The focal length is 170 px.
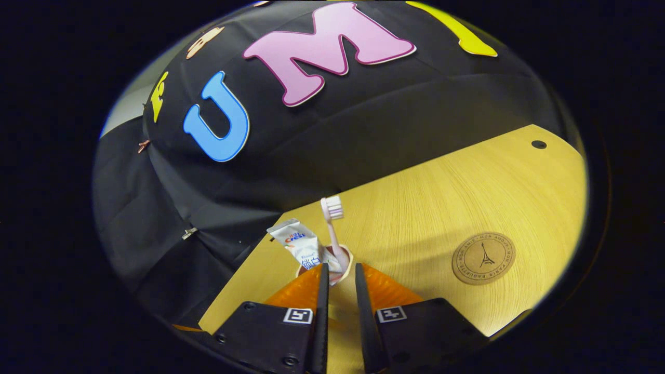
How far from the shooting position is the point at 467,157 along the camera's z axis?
0.300 meters

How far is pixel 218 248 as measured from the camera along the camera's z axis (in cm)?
84.4

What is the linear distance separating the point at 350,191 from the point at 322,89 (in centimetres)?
34.1

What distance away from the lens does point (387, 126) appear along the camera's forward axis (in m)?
0.356

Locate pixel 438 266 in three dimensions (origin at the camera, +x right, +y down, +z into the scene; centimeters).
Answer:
(13.6, 11.0, 16.3)

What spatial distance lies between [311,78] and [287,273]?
21.29 inches

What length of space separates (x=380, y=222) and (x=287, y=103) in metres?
0.378

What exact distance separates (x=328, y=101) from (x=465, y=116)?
1.141 ft

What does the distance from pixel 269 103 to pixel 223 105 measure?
0.167 m

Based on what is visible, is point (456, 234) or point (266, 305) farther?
point (456, 234)

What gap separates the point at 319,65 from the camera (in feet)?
0.882

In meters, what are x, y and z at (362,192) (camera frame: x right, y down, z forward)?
(0.082, 0.005, 0.462)

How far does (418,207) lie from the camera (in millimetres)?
286

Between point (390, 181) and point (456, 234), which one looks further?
point (390, 181)

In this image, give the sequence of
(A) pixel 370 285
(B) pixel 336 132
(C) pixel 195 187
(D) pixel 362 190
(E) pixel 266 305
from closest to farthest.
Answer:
(E) pixel 266 305
(A) pixel 370 285
(B) pixel 336 132
(D) pixel 362 190
(C) pixel 195 187

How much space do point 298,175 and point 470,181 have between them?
46.1 centimetres

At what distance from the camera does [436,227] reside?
0.222m

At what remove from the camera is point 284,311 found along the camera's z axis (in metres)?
0.061

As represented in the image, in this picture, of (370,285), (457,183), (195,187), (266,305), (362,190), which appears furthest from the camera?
(195,187)

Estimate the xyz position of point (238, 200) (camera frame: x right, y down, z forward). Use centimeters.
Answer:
(-40.7, 4.3, 63.3)

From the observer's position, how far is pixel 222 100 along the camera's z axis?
34.0 centimetres

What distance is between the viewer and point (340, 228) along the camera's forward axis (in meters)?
0.377

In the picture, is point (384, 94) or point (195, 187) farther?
point (195, 187)
